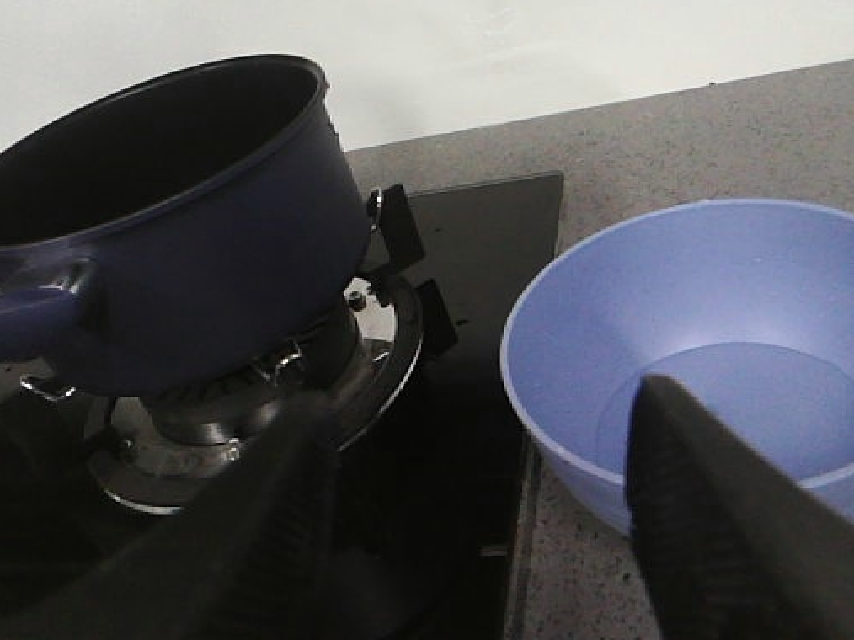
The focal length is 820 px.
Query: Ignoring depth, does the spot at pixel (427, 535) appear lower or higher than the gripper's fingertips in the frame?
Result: Lower.
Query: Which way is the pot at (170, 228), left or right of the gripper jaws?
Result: Left.
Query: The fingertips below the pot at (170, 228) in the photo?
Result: Yes.
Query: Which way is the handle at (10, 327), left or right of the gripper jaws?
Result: Left.
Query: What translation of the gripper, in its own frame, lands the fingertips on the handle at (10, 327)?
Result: Left by 15.0 cm; down by 5.6 cm; forward by 14.1 cm.
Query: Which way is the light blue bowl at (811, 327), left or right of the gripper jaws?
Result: Right.
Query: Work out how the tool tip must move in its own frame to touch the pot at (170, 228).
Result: Left by 11.3 cm; down by 3.9 cm; forward by 18.6 cm.
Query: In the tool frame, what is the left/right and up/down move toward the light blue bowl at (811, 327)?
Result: Right by 12.9 cm; down by 8.2 cm.
